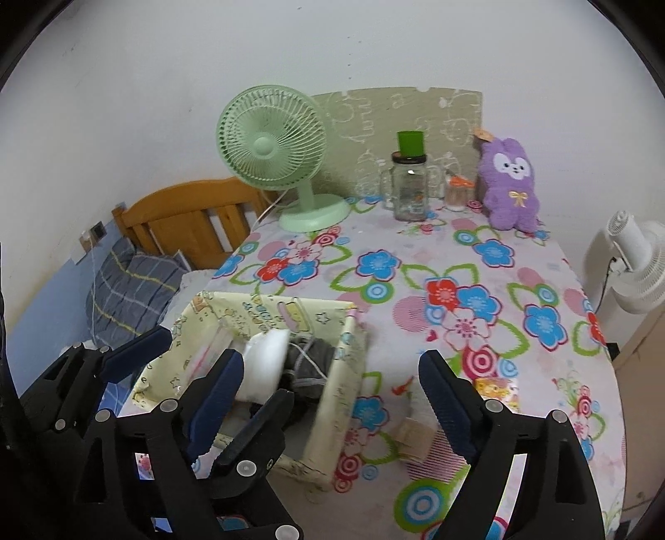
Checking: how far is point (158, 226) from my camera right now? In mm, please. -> The estimated depth of point (158, 226) from the camera is 894 millimeters.
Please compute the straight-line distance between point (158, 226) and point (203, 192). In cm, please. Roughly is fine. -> As the crow flies, point (158, 226) to point (203, 192) is 37 centimeters.
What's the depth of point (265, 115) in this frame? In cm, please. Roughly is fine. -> Measured from the camera, point (265, 115) is 35 centimeters away.
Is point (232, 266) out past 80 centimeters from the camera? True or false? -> false
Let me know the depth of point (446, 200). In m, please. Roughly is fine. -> The camera is separated from point (446, 200) by 0.52 meters.
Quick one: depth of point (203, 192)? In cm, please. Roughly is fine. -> The distance between the lens and point (203, 192) is 72 centimeters.
